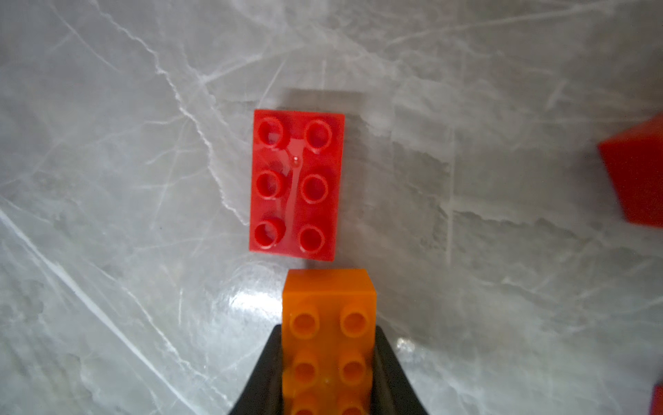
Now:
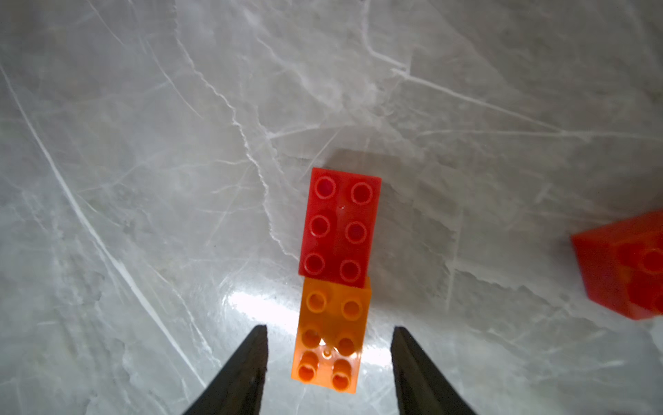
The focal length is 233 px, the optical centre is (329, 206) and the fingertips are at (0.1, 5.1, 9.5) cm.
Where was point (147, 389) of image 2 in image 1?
[114, 405]
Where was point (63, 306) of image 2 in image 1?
[5, 325]
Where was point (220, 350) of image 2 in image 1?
[187, 350]
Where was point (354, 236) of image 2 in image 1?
[312, 194]
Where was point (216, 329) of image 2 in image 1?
[178, 325]
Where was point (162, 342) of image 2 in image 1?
[121, 350]
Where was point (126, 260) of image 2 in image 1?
[64, 261]
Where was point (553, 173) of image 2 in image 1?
[567, 65]
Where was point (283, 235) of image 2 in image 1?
[238, 202]
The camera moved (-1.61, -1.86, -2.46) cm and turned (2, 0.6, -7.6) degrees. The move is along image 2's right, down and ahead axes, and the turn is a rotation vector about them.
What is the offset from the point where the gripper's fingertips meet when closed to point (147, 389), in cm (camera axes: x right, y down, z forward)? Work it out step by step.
Same point in image 1: (114, 405)
Lens distortion: small
Without the rotation = (114, 405) rotated by (-2, -0.6, 7.6) degrees = (77, 390)
Parallax in x = 77 - 147 = -70 px
Pixels from centre = 77 - 329 = -252 px
Depth = (focal length * move right - pixels from centre * move ahead) / parallax = (233 * (-1.61) - (-252) * (-2.46)) / (-70) = (-375.13 - 619.92) / (-70) = -995.05 / (-70) = 14.2 cm
Right of the camera: about -11.1 cm
Down from the camera: about 10.4 cm
From the fingertips = (right, down, depth) - fingertips = (-11.1, 10.4, 14.2) - (0.1, 5.1, 9.5) = (-11.2, 5.3, 4.7) cm
Would the fingertips close on that exact spot? no
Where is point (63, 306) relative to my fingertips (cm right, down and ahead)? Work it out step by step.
Same point in image 1: (5, 325)
Lens distortion: small
Without the rotation = (5, 325) rotated by (-2, -0.6, 7.6) degrees = (-21, 292)
Parallax in x = -21 - 63 = -84 px
Pixels from centre = -21 - 329 = -350 px
Depth = (focal length * move right - pixels from centre * move ahead) / parallax = (233 * (-1.61) - (-350) * (-2.46)) / (-84) = (-375.13 - 861) / (-84) = -1236.13 / (-84) = 14.7 cm
Right of the camera: about -16.9 cm
Down from the camera: about 5.9 cm
From the fingertips = (right, down, depth) - fingertips = (-16.9, 5.9, 14.7) - (0.1, 5.1, 9.5) = (-17.0, 0.8, 5.2) cm
Would the fingertips close on that exact spot? no
